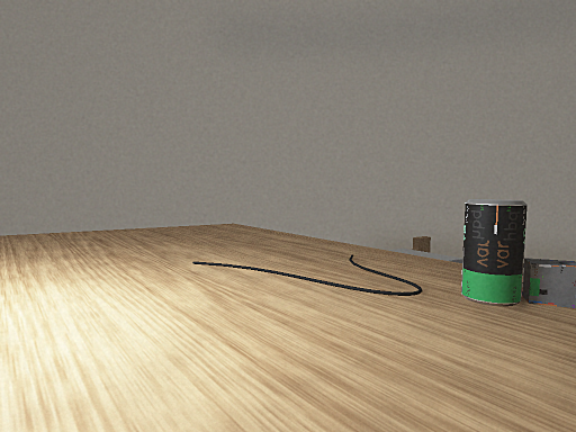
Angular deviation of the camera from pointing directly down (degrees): 86
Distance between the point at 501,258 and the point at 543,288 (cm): 7.0
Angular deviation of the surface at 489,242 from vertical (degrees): 0
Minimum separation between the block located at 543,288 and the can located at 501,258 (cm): 0.8
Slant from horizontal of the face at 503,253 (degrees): 90
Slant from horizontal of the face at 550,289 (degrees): 90
